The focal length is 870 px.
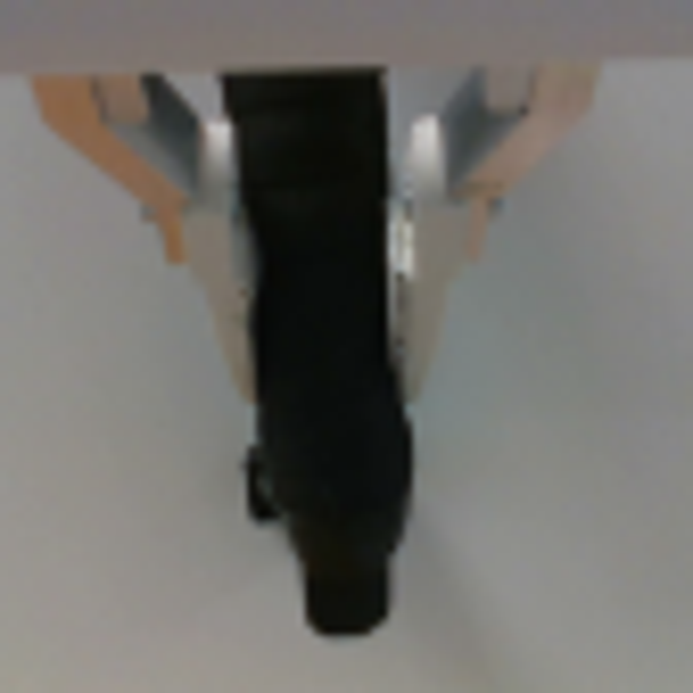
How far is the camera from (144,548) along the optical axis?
0.311m

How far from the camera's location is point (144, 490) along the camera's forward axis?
1.026 feet

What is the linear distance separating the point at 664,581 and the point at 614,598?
2.0 cm

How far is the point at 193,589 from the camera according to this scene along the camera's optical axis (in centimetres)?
31.2

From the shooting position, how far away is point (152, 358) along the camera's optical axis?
317 millimetres

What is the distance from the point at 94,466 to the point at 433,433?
12.4cm

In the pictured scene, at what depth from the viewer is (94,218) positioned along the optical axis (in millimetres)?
320

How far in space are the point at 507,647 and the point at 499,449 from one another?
7.3cm

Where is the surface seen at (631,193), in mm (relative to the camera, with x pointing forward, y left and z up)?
(339, -107, 60)

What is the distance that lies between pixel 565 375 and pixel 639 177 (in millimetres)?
83

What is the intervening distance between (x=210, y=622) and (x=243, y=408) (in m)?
0.077

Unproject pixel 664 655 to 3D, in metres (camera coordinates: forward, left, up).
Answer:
(0.329, -0.116, -0.116)

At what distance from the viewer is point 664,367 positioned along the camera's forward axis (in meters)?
0.336

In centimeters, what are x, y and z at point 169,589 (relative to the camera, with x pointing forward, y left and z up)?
(31.1, 6.6, -8.6)

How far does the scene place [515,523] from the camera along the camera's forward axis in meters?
0.331

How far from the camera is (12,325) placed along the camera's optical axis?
312 mm

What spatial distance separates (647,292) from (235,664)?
0.681 feet

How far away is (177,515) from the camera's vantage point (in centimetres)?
31.3
